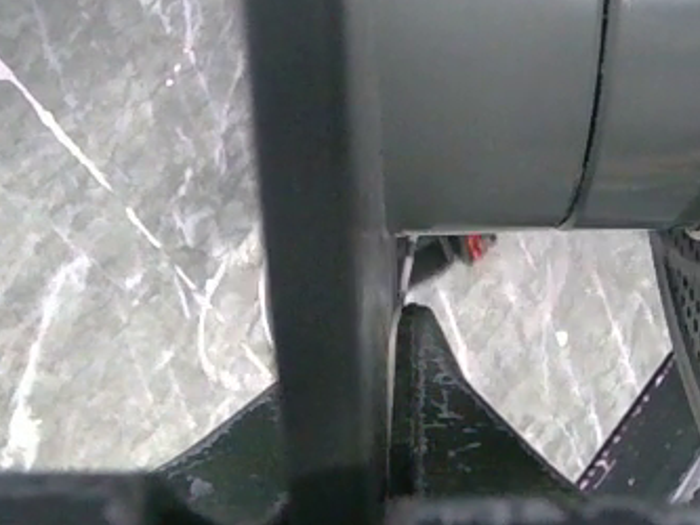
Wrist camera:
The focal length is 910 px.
1. Does pixel (19, 355) lie beyond 20 centimetres of the camera? True or false?
true
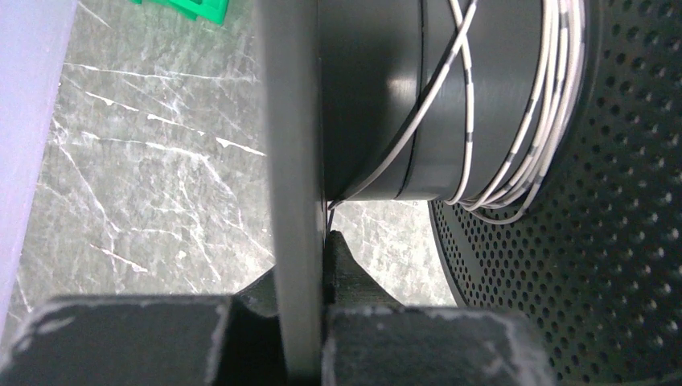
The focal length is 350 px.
2. Does pixel (457, 136) lie beyond 5 centimetres of the camera? True or false?
true
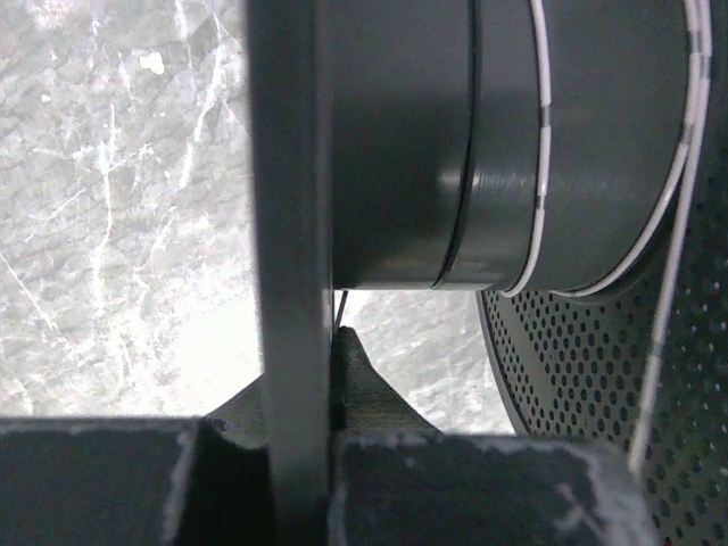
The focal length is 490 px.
3. Does pixel (178, 273) lie beyond 20 centimetres of the camera? True or false?
true
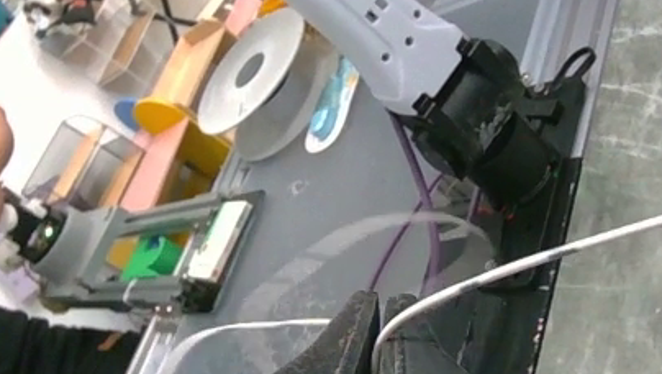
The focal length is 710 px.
4. Does pixel (87, 17) lie beyond 100 centimetres of the camera? True or false?
true
